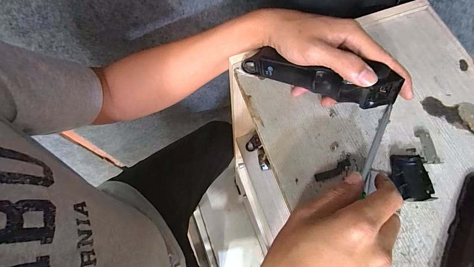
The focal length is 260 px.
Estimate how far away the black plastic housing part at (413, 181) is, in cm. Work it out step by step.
Edge pixels: (401, 154), (419, 201)
True size ≈ 5.5 cm
Size in pixels = √((419 - 401)² + (201 - 154)²) = 50 px
Depth = focal length · true size / size in pixels = 260 · 5.5 / 50 = 28.6 cm
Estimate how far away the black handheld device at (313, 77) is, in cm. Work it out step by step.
Edge pixels: (255, 52), (399, 93)
True size ≈ 17.3 cm
Size in pixels = √((399 - 255)² + (93 - 52)²) = 150 px
Depth = focal length · true size / size in pixels = 260 · 17.3 / 150 = 30.0 cm
